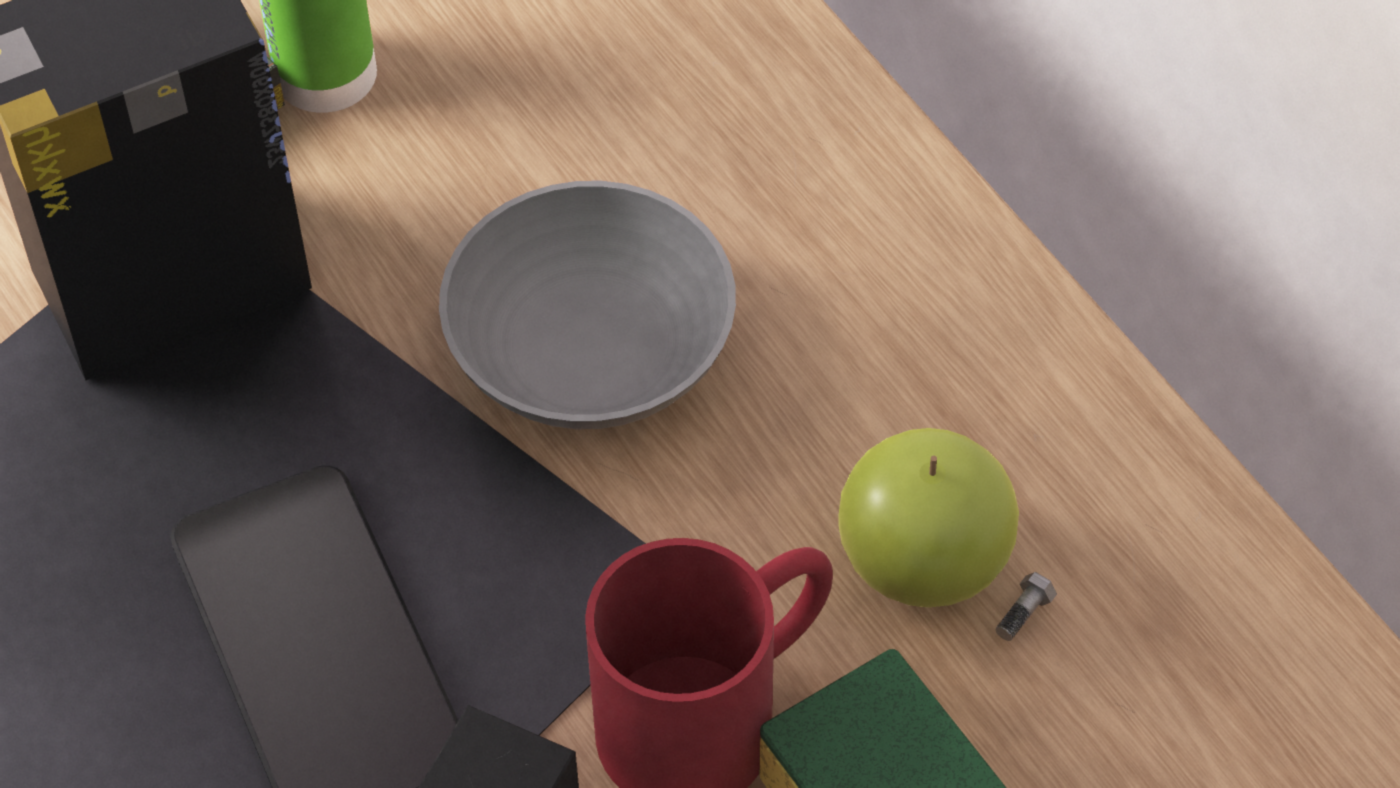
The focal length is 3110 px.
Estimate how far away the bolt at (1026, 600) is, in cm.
121.9
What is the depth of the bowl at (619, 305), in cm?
125.0
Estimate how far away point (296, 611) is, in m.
1.195
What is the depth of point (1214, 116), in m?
1.368
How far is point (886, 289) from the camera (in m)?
1.290
